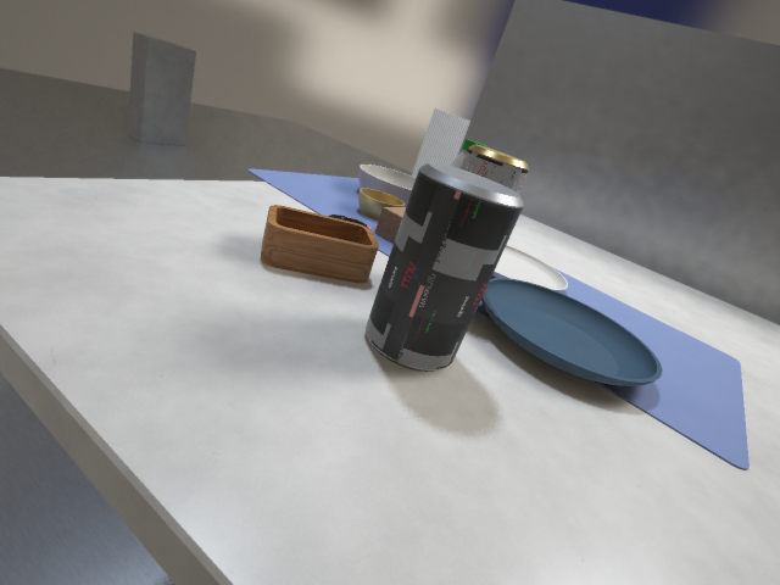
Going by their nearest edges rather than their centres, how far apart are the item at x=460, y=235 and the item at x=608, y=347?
1.9 inches

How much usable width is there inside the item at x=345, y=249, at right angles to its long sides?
1.9 inches

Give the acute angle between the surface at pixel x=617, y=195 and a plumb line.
0°

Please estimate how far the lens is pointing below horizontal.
24°

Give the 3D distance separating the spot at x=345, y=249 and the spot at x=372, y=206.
8.1 inches

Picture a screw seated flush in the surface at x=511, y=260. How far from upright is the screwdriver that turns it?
2°

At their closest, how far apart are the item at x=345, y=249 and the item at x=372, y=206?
5.5 inches

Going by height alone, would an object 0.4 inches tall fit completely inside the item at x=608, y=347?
yep

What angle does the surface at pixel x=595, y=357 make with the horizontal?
0°

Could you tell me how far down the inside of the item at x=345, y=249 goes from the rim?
1.1 inches

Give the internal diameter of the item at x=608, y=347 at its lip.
6.1 inches

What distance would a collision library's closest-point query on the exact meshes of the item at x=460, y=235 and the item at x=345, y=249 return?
2.3 inches

